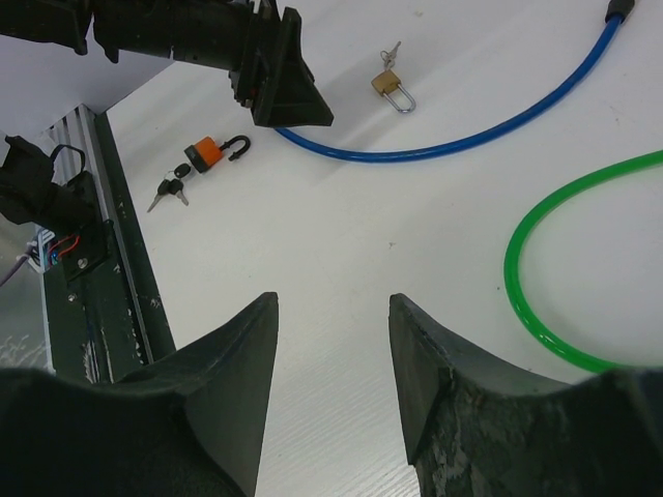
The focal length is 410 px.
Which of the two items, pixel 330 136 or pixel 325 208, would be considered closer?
pixel 325 208

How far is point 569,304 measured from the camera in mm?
342

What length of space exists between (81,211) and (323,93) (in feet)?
1.274

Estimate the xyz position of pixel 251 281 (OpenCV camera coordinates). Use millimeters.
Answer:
(-96, 32, 463)

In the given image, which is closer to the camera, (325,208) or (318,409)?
(318,409)

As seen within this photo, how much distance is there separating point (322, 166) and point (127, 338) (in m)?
0.316

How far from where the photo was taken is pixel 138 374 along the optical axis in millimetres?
76

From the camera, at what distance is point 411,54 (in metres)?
0.535

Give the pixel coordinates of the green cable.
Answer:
[513,275]

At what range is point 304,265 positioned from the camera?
1.470 ft

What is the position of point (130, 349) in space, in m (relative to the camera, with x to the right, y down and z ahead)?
(-0.244, 0.114, 0.478)

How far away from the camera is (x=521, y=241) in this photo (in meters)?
0.367

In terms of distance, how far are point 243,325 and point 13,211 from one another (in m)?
0.565

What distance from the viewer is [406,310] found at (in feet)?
0.404

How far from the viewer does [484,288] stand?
1.220ft

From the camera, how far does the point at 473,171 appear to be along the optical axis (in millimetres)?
428

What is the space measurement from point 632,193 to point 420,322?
14.26 inches

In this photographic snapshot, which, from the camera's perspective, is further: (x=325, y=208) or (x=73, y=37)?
(x=325, y=208)
